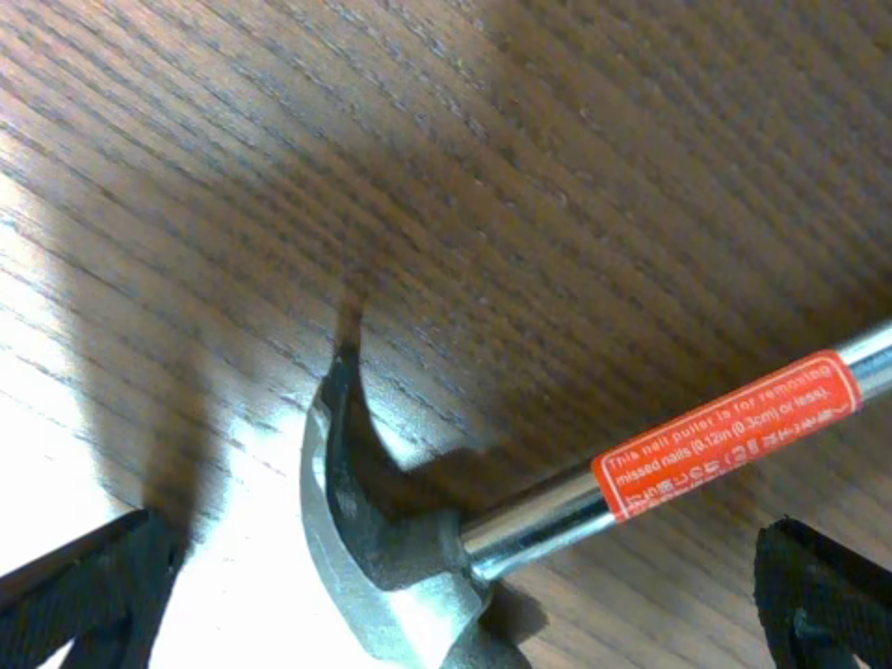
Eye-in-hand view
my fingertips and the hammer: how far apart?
1.3 centimetres
